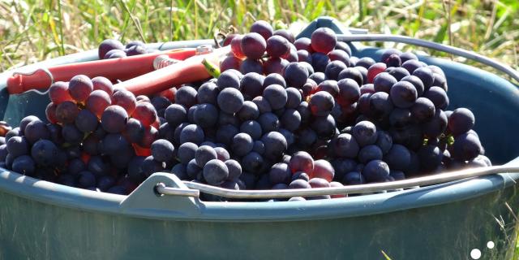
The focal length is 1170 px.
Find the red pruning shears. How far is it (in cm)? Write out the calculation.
Location: (93, 71)
Edge pixels: (7, 84), (195, 51)
Apparent span = √((195 - 7)² + (84 - 51)²) = 191 px
True span ≈ 11.5 cm
Distance = focal length × true span / apparent span = 1170 × 11.5 / 191 = 70.4 cm
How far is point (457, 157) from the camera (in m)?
0.658
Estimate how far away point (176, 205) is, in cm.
56.0
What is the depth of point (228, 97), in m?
0.620
